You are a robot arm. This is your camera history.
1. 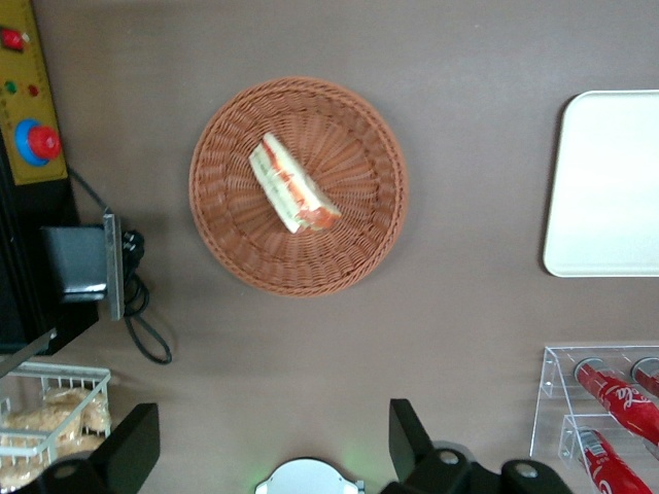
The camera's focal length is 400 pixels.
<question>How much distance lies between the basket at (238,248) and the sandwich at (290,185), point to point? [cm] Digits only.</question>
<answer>14.0</answer>
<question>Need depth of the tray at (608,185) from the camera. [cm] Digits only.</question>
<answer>57.1</answer>
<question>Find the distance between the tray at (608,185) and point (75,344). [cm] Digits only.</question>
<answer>85.8</answer>
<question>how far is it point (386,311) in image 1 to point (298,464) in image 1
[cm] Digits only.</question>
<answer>30.6</answer>
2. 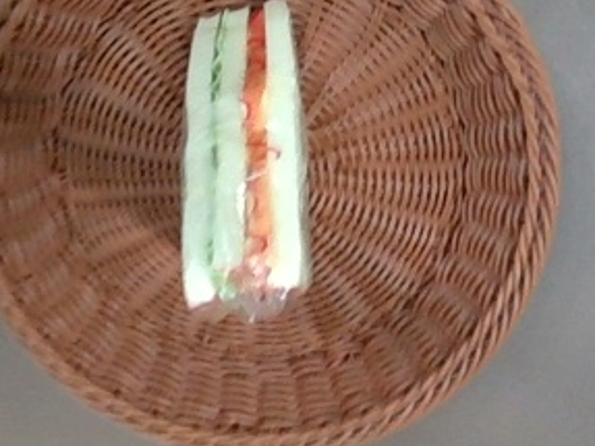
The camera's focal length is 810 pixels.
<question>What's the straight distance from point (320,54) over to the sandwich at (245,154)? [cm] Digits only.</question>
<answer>9.3</answer>
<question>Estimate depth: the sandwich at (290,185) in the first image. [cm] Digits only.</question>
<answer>51.0</answer>
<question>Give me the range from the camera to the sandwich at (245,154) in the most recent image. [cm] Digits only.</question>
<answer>34.9</answer>
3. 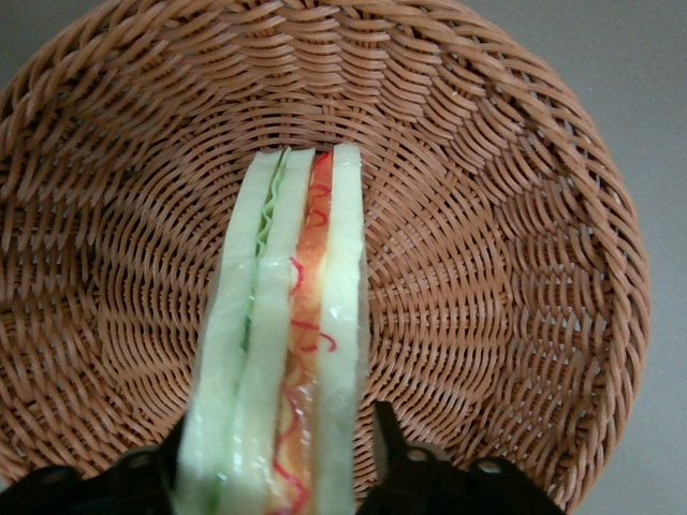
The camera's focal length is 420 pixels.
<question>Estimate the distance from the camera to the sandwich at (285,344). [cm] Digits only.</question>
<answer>13.4</answer>
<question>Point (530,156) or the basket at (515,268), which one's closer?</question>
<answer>point (530,156)</answer>
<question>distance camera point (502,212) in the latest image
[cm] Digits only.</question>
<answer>19.6</answer>
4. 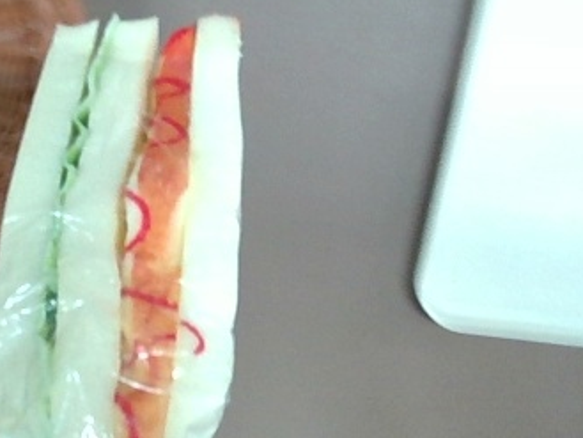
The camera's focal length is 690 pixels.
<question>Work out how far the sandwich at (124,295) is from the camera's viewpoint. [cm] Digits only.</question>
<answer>12.5</answer>
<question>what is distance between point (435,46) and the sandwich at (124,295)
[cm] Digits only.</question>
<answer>34.0</answer>
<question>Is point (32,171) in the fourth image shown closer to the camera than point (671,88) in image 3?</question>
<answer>Yes.</answer>
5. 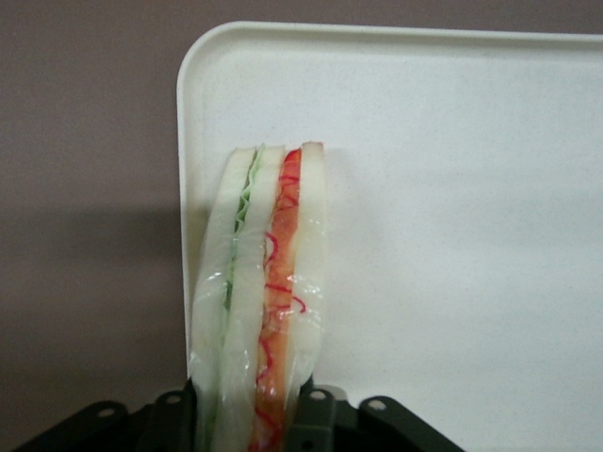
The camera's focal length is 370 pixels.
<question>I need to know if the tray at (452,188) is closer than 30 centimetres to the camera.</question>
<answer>Yes.</answer>
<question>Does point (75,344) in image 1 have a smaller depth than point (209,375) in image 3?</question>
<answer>No.</answer>
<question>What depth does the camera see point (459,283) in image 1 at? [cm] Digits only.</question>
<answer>61.5</answer>
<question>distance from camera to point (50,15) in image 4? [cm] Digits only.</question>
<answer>35.8</answer>
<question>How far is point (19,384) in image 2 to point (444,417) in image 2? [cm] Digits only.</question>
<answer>25.2</answer>
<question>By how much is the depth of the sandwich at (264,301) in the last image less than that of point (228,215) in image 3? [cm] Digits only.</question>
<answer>8.2</answer>
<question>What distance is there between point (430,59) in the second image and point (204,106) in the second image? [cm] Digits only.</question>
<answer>12.7</answer>
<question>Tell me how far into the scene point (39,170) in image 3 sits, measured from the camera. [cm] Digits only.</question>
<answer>17.8</answer>
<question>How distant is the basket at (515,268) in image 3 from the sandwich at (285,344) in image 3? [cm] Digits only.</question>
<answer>12.7</answer>
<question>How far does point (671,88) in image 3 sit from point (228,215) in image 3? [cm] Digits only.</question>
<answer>22.3</answer>
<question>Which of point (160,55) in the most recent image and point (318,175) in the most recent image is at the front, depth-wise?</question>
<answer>point (318,175) in the most recent image</answer>
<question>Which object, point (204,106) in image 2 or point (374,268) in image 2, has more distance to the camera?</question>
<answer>point (374,268) in image 2</answer>
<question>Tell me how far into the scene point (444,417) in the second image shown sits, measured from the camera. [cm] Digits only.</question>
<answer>47.1</answer>
